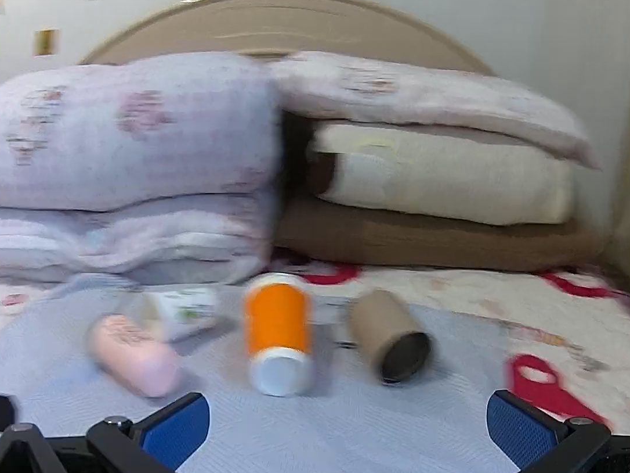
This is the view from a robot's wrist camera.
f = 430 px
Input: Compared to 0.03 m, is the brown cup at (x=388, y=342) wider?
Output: yes
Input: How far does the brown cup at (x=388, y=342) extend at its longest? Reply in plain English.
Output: It comes to about 0.114 m.
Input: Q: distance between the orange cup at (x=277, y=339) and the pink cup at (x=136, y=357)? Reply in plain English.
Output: About 0.148 m.
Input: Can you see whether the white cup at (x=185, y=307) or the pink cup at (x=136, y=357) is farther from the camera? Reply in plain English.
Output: My answer is the white cup.
